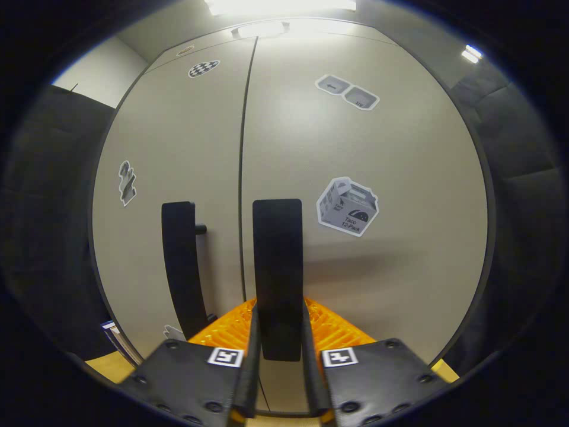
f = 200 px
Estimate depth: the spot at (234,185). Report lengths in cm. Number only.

14.8

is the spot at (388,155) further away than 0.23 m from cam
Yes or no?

No.

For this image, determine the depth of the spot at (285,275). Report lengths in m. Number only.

0.102

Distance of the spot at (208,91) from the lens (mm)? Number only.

159

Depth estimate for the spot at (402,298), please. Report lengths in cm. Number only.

12.4

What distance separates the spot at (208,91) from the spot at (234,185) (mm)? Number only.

139

